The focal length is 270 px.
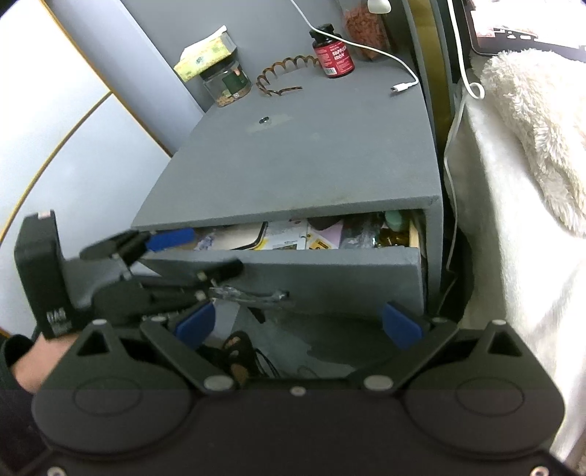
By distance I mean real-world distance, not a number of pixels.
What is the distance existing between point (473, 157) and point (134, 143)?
696 millimetres

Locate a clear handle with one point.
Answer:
(252, 294)

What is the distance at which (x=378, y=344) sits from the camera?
61.3 cm

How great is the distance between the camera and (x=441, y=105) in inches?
12.91

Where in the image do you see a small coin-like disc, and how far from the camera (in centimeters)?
(264, 120), 42.4 centimeters

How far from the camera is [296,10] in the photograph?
1.422 feet

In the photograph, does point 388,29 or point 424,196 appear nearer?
point 424,196

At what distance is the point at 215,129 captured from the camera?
0.503 metres

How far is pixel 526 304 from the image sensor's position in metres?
0.145

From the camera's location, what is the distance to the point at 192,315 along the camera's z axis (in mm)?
95

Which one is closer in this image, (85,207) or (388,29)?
(388,29)

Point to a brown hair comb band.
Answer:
(281, 63)

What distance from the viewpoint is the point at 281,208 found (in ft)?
0.920

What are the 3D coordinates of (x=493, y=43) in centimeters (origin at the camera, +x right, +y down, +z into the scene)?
(22.7, -22.6, 19.4)

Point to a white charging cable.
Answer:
(399, 86)

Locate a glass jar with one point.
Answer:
[226, 84]

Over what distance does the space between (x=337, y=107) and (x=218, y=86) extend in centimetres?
34.3

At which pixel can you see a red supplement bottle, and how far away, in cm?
(334,53), 37.3 cm

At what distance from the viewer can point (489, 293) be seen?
222 mm

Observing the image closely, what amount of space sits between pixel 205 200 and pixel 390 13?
456mm

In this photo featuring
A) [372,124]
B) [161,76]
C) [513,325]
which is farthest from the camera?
[161,76]

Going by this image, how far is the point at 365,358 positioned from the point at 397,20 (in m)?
0.745

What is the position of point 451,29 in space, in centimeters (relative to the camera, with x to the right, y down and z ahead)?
(19.7, -27.0, 23.5)
